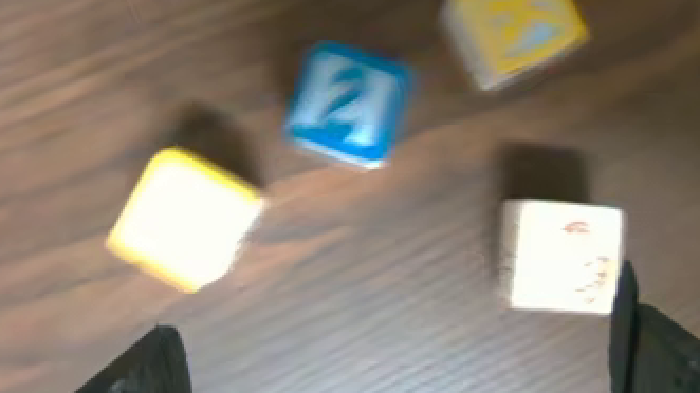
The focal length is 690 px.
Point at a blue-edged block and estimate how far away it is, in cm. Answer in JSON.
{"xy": [350, 100], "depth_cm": 19.8}
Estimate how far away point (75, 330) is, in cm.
21.7
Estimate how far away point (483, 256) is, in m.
0.23
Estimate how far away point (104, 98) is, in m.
0.23
